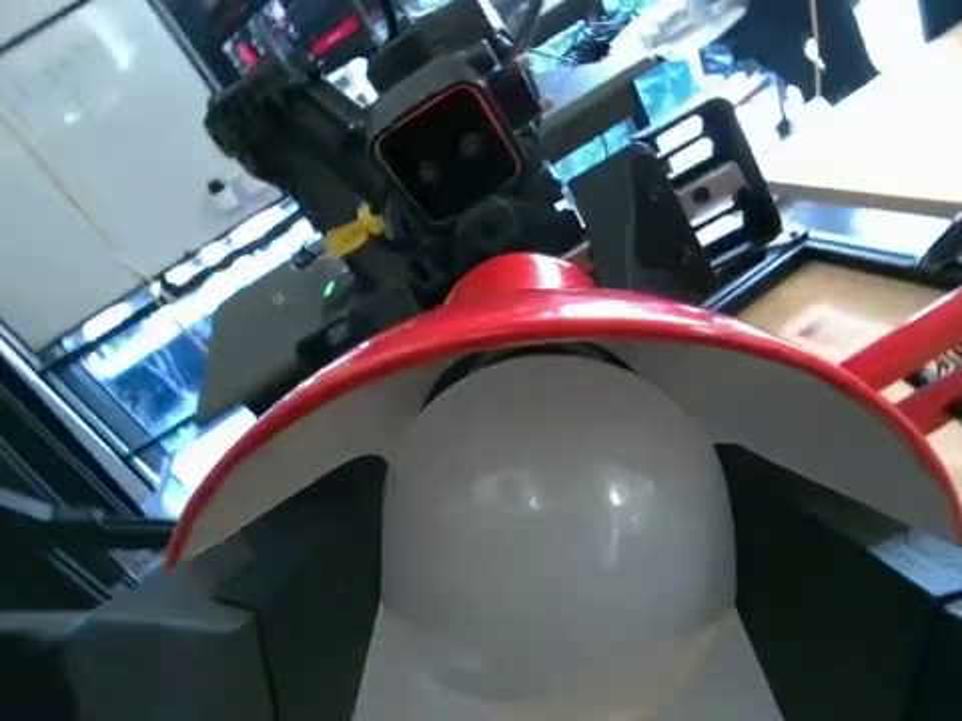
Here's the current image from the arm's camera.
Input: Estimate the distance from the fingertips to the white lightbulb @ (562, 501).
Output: 2.7 cm
